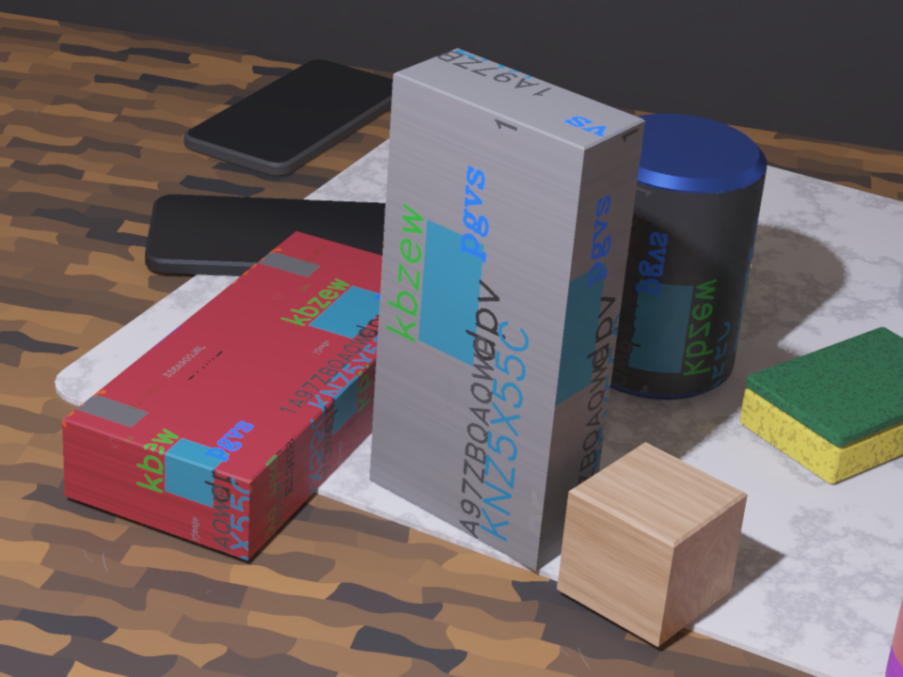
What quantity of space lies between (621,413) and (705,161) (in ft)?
0.39

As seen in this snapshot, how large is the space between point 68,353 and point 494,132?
0.908 ft

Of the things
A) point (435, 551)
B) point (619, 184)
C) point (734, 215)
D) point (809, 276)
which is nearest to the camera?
point (619, 184)

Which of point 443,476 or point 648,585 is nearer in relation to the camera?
point 648,585

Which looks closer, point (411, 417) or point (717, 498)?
point (717, 498)

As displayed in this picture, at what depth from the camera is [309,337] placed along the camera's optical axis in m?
0.83

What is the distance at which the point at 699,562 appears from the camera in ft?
2.38

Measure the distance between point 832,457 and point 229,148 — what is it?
0.40m

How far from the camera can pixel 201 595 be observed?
0.74 m

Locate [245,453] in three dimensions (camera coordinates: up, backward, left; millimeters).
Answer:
(-44, -751, 79)

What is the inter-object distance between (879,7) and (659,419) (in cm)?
56.5

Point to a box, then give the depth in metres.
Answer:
[238,402], 0.781 metres

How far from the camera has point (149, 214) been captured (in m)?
1.00

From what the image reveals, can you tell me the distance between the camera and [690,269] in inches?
33.04

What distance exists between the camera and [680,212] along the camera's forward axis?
0.83 meters

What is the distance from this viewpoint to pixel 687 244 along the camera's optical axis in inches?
32.80

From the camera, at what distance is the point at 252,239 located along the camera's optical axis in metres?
0.96

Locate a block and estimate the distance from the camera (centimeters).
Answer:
(651, 543), 70.9 centimeters

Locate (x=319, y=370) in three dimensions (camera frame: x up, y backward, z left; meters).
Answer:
(-0.013, -0.806, 0.054)
